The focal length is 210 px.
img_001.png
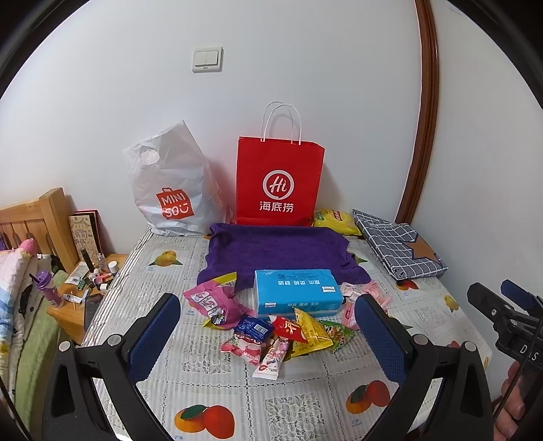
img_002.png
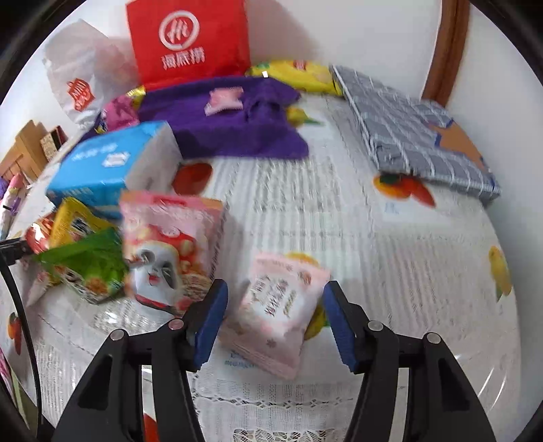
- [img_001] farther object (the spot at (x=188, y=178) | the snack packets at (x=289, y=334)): The spot at (x=188, y=178)
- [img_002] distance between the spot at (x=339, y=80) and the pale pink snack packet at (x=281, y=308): 0.35 meters
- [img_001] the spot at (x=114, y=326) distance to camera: 0.29 meters
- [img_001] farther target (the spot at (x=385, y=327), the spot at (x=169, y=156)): The spot at (x=169, y=156)
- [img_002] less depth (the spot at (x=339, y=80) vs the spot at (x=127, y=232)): The spot at (x=127, y=232)
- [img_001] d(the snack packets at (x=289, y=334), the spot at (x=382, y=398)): 0.20 meters
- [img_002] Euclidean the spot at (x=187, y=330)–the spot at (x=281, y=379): 0.07 meters
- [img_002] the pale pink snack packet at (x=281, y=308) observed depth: 0.10 meters
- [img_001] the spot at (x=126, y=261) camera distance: 0.45 meters
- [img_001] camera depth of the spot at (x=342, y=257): 0.51 meters
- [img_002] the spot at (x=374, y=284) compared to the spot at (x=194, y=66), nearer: The spot at (x=374, y=284)
